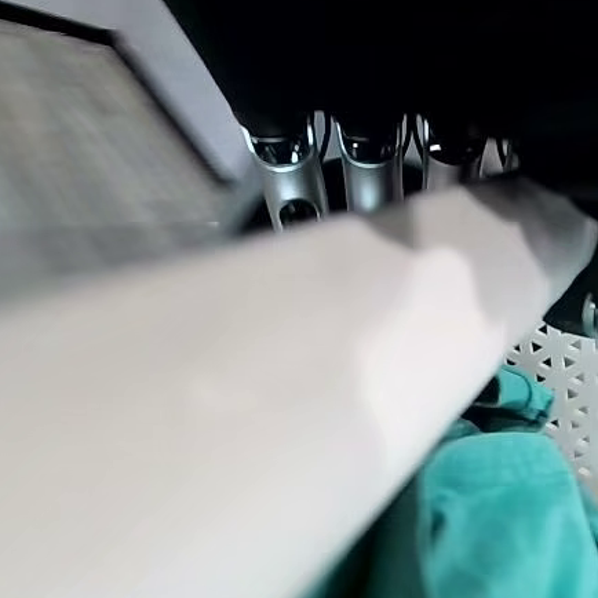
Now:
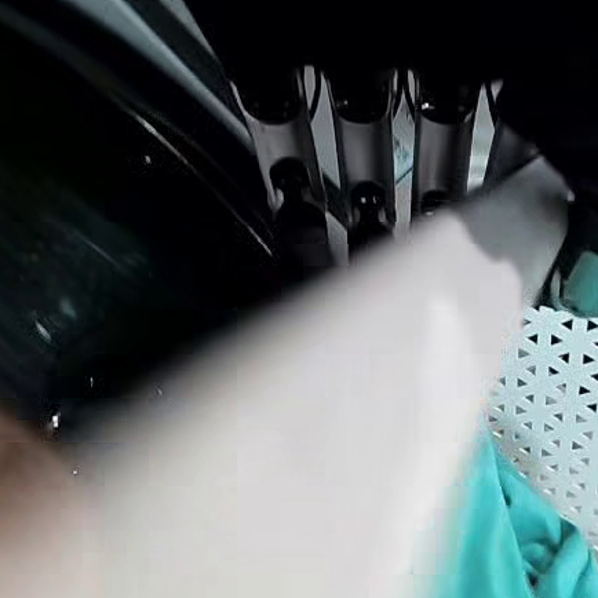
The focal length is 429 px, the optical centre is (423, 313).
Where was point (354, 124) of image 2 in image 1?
on the gripper
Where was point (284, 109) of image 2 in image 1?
on the gripper
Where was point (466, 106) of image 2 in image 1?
on the gripper
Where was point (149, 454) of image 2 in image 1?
on the gripper
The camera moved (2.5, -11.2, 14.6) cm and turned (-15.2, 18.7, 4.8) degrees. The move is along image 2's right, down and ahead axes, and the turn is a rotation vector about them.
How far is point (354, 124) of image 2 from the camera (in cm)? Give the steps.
Match in image 1: it moves with the camera, so can't triangulate
Depth by eye: about 9.2 cm
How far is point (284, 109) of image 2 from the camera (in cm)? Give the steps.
Match in image 1: it moves with the camera, so can't triangulate
Depth by eye: about 8.4 cm
